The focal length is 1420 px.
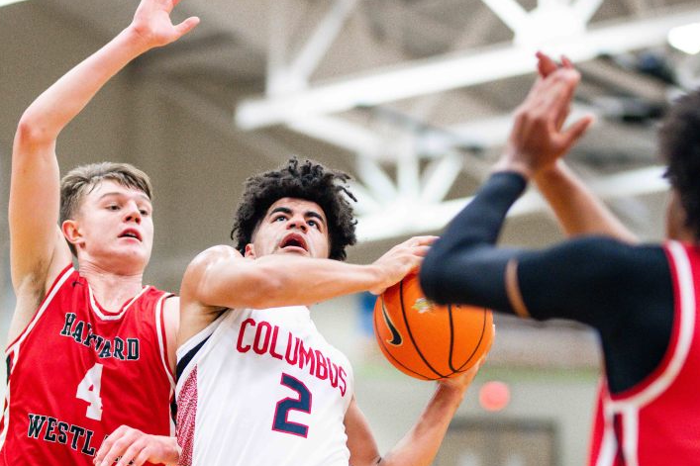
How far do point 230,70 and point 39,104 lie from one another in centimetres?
1688

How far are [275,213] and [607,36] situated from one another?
9.35m

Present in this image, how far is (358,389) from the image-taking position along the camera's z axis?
78.0 feet

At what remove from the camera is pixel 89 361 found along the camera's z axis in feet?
16.7

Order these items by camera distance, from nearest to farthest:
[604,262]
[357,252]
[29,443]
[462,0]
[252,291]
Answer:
[604,262]
[252,291]
[29,443]
[462,0]
[357,252]

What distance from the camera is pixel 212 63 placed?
21.6 metres

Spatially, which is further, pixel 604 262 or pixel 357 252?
pixel 357 252

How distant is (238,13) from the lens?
16947mm

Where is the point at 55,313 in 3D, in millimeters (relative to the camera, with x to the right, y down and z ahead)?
(-1075, 292, 5155)

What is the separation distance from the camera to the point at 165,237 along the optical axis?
22023 mm

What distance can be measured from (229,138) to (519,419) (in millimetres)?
6952

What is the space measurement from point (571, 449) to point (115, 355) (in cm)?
2004

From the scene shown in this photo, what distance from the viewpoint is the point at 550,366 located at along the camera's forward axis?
2406 centimetres

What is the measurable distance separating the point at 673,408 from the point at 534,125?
2.30 feet

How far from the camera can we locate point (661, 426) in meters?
2.88

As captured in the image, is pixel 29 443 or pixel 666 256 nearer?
pixel 666 256

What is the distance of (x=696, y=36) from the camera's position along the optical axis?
14674 millimetres

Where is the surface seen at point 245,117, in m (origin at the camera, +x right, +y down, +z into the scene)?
(-1.14, -1.25, 15.44)

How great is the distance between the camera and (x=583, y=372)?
24.3m

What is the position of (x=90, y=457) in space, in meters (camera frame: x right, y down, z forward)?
(-0.91, 0.79, 4.96)

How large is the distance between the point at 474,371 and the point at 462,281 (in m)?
2.05

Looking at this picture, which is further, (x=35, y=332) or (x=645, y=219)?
(x=645, y=219)

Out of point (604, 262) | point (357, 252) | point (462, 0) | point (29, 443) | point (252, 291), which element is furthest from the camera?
point (357, 252)
